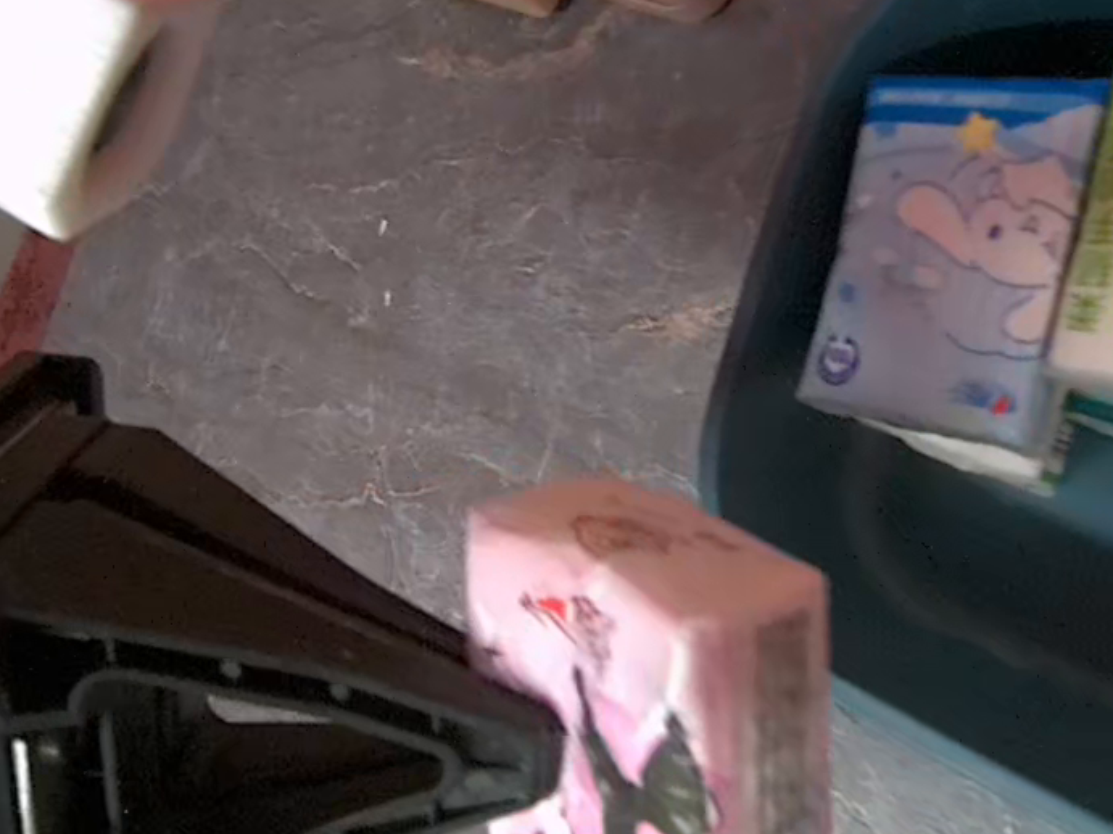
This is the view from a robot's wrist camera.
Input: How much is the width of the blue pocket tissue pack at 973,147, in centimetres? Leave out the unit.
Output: 4.7
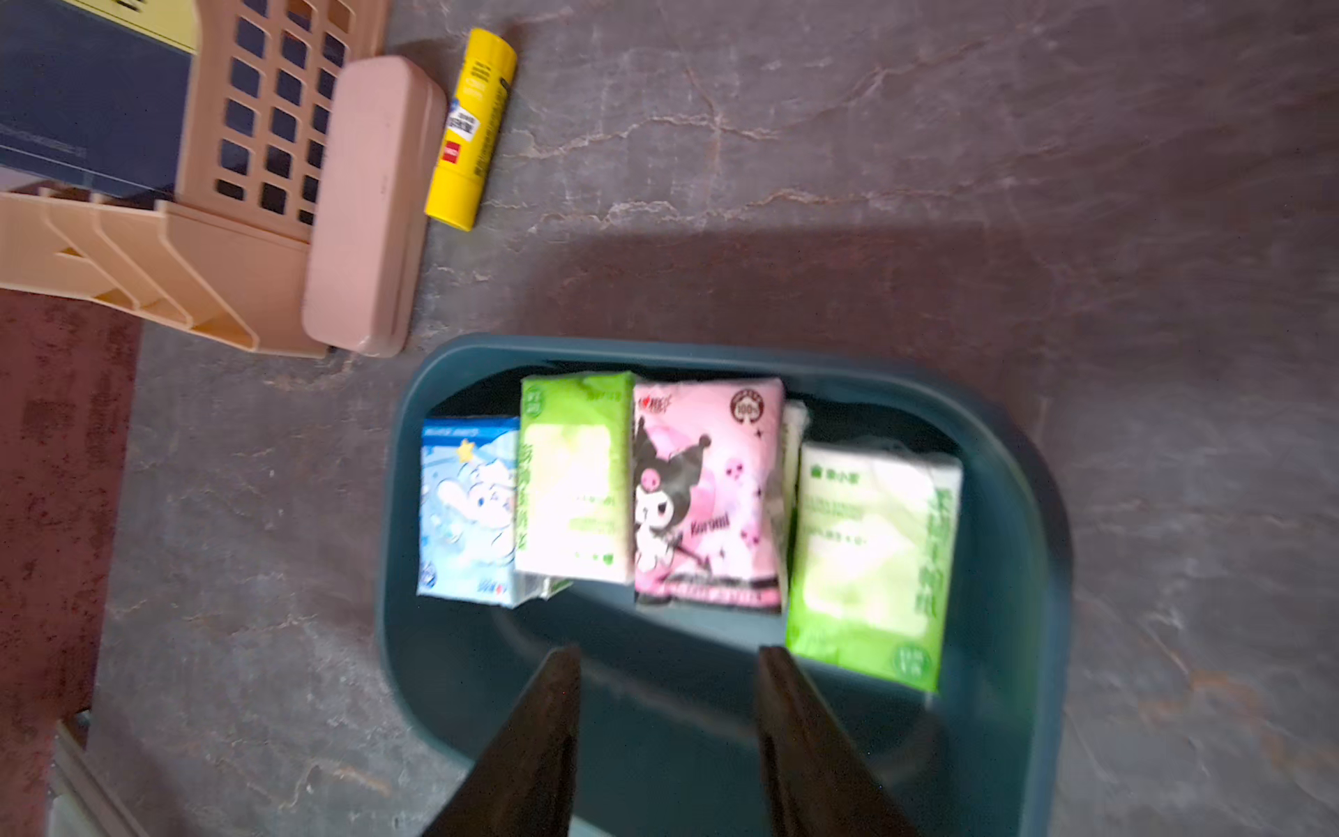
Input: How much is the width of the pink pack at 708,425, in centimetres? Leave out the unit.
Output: 4.6
